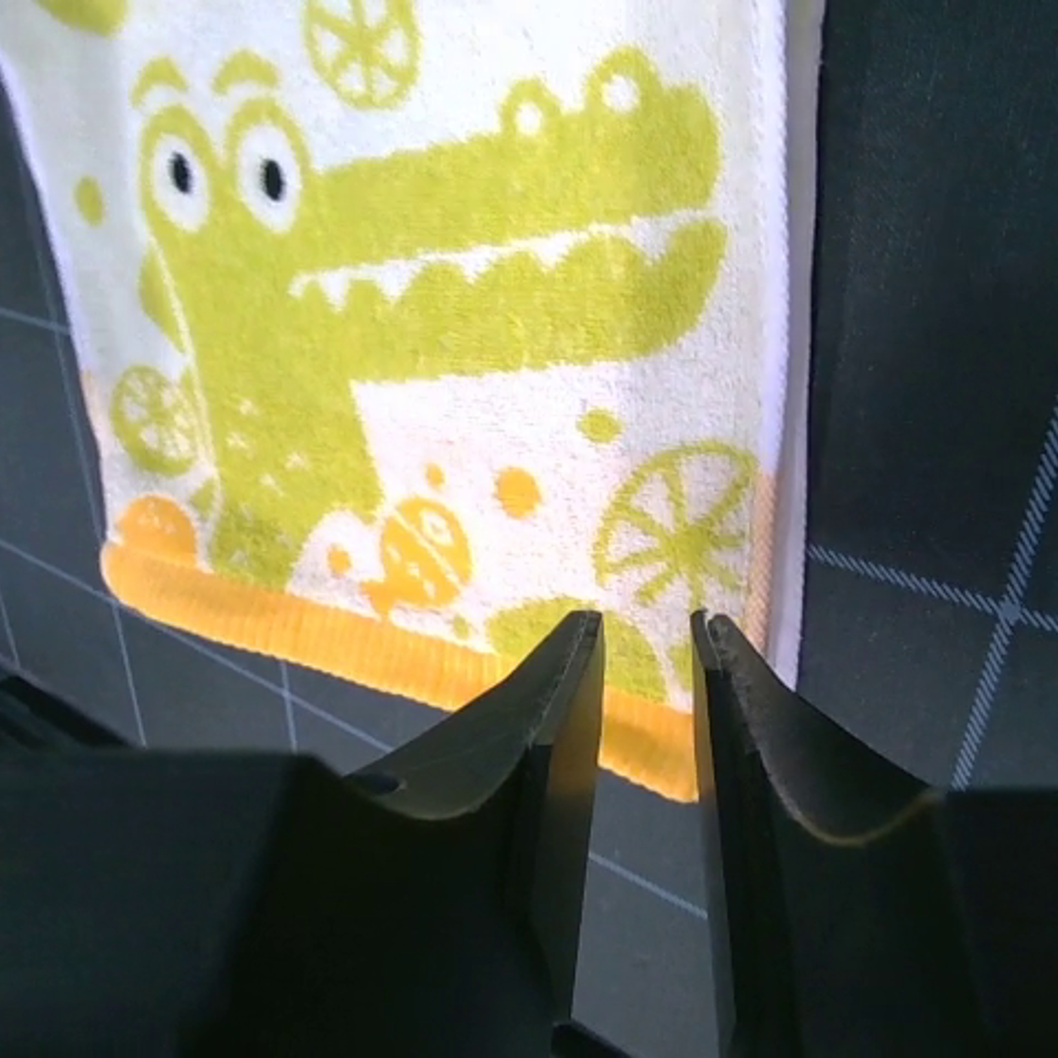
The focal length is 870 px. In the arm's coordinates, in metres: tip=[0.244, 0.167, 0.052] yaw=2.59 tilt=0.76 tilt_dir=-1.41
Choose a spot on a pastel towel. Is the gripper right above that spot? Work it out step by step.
Pastel towel: at (424, 270)
Where the gripper would land: (730, 574)
Offset right in the image ≈ -0.077 m
Offset up in the image ≈ 0.057 m
Image right, in the arm's axes = (cos(yaw), sin(yaw)) = (cos(2.59), sin(2.59)) = (-0.852, 0.524)
Image up, in the arm's axes = (-sin(yaw), cos(yaw)) = (-0.524, -0.852)
Move = offset right × image right + offset up × image up = -0.077 × (-0.852, 0.524) + 0.057 × (-0.524, -0.852) = (0.036, -0.089) m
Target = tip + move = (0.244, 0.167) + (0.036, -0.089) = (0.280, 0.078) m
Distance to move = √(0.036² + (-0.089)²) = 0.096 m
Lined up (within 0.02 m)? 0.096 ≥ 0.02, so no
